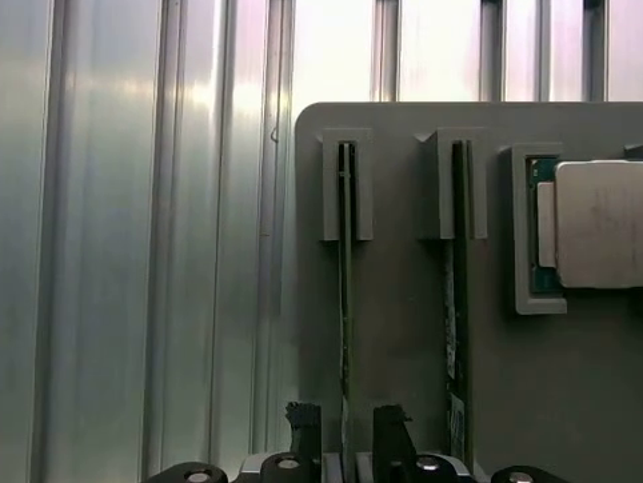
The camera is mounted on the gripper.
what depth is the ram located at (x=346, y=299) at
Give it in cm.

16.9 centimeters.

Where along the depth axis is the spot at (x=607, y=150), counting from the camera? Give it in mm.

188 millimeters.

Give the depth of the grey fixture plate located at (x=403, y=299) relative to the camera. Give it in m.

0.184 meters.

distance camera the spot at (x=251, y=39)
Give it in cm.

19.4 centimeters.

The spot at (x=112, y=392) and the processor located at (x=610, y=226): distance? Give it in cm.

18.3 centimeters.

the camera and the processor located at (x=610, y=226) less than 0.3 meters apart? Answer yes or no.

Yes.

